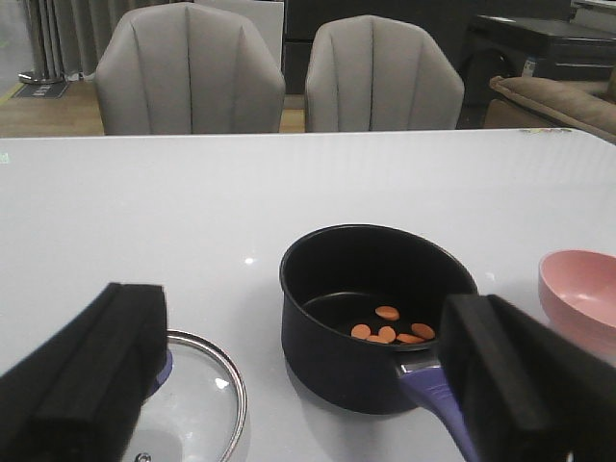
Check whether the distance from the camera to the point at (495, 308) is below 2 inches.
No.
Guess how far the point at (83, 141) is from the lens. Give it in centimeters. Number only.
83.9
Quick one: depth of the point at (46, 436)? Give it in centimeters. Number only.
6.8
